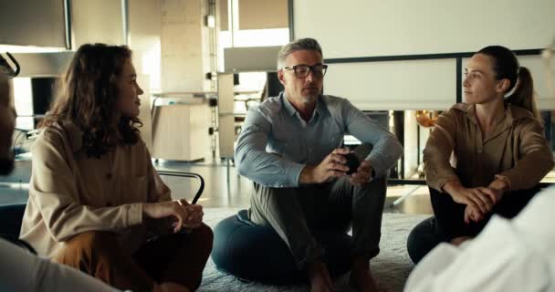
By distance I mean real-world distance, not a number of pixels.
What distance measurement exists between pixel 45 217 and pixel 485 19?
10.1 ft

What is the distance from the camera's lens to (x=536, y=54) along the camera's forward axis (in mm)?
3816

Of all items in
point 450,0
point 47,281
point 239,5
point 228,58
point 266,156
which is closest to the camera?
point 47,281

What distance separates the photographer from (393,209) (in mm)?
4227

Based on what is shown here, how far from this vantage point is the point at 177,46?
8062 mm

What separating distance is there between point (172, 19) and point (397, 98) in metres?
4.73

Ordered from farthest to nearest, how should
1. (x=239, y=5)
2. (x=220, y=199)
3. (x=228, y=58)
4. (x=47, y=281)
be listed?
1. (x=239, y=5)
2. (x=228, y=58)
3. (x=220, y=199)
4. (x=47, y=281)

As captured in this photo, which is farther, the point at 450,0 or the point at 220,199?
the point at 220,199

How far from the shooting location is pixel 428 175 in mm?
2529

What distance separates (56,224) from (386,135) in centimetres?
142

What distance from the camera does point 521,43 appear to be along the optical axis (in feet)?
12.6

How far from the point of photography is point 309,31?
13.9 feet

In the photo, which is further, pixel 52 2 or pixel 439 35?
pixel 52 2

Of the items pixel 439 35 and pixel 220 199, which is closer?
pixel 439 35

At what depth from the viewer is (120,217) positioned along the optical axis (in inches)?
73.7

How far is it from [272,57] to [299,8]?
77.4 inches

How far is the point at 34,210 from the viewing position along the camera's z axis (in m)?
1.91

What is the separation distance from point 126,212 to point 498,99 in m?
1.65

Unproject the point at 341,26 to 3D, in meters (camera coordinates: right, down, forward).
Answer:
(0.44, -0.83, 4.16)

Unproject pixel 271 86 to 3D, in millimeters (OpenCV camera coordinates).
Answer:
(-63, -639, 6430)

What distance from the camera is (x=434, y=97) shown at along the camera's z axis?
4.05m

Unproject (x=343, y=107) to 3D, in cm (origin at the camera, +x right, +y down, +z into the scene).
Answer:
(30, -18, 273)

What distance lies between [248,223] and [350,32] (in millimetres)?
1969
